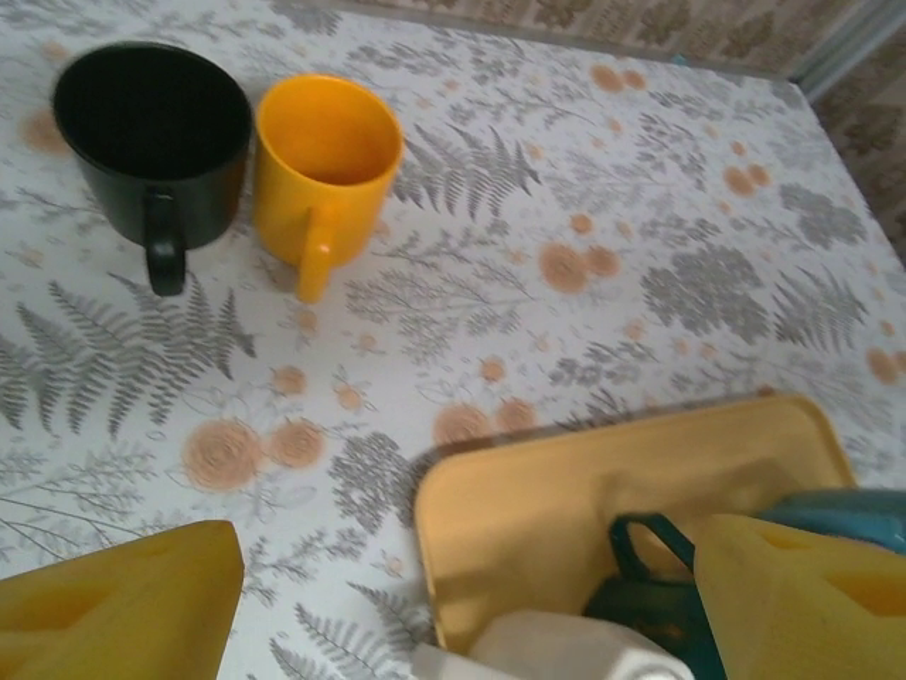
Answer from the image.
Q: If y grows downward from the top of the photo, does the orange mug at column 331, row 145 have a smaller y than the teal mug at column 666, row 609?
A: Yes
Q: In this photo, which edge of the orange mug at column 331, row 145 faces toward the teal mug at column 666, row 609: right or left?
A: Right
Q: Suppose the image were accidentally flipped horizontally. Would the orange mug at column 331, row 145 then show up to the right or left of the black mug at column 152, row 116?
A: Left
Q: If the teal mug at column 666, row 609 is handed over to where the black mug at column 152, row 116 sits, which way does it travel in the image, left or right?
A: Left
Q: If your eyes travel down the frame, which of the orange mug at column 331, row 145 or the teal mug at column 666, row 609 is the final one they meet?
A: The teal mug
